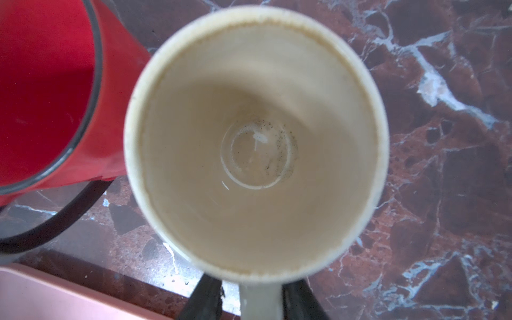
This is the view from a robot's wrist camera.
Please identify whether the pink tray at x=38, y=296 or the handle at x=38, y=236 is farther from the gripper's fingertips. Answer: pink tray
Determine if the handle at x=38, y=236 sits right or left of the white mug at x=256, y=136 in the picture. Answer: left
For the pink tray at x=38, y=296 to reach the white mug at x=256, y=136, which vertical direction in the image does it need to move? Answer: up
